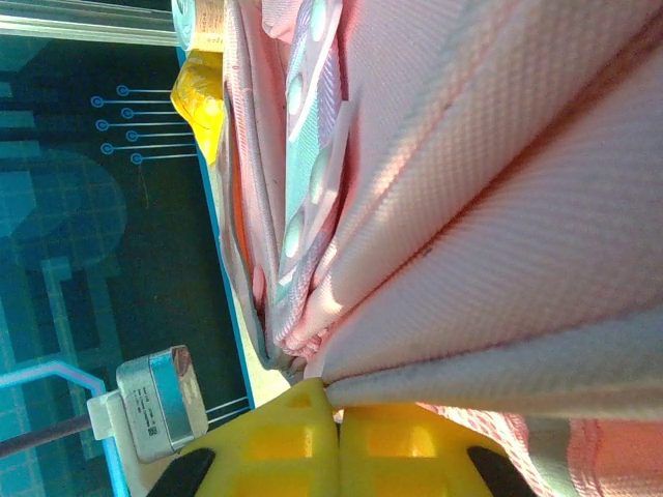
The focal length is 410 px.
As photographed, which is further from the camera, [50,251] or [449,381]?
[50,251]

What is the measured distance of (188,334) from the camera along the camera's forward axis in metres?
0.672

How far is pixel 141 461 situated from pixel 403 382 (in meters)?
0.146

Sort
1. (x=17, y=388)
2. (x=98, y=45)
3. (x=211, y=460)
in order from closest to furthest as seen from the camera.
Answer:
1. (x=211, y=460)
2. (x=17, y=388)
3. (x=98, y=45)

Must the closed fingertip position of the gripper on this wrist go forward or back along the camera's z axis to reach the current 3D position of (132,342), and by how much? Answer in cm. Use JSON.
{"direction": "forward", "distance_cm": 53.5}

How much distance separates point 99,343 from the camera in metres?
0.606

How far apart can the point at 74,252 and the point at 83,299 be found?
0.237 feet

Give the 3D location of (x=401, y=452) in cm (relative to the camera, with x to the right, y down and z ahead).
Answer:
(1.1, 3.4, 6.8)

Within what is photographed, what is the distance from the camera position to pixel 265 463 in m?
0.060

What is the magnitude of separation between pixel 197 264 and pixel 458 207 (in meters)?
0.671

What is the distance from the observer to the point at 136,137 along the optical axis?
25.62 inches

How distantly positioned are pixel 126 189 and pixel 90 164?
0.203 ft

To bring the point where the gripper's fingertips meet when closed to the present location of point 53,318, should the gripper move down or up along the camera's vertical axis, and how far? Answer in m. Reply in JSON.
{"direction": "down", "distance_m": 0.060}

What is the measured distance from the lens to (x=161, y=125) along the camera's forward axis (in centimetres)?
67.2

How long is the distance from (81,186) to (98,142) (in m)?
0.075

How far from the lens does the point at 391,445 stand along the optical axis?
70 millimetres

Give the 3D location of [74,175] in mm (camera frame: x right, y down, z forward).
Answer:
(-389, -116, 603)

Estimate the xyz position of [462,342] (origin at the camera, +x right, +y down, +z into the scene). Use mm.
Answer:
(20, 14, 64)

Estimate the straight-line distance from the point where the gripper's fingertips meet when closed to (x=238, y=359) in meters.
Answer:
0.661

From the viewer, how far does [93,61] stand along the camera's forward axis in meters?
0.624

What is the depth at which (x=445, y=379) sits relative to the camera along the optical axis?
6.3 cm

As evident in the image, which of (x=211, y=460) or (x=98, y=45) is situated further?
(x=98, y=45)

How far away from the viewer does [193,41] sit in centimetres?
38.6

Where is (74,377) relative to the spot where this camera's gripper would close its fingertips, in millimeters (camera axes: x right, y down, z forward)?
(-379, 148, 493)

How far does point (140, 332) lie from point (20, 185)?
27.0cm

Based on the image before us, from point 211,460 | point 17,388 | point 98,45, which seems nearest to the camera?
point 211,460

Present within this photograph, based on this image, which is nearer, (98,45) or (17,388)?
(17,388)
